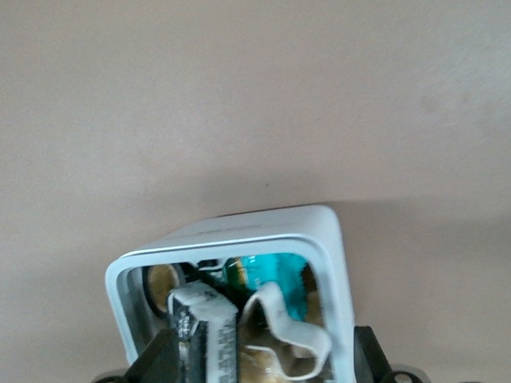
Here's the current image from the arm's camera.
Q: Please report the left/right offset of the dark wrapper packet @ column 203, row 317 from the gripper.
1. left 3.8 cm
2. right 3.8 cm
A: 1
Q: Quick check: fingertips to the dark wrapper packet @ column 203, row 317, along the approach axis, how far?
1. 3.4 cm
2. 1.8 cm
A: 1
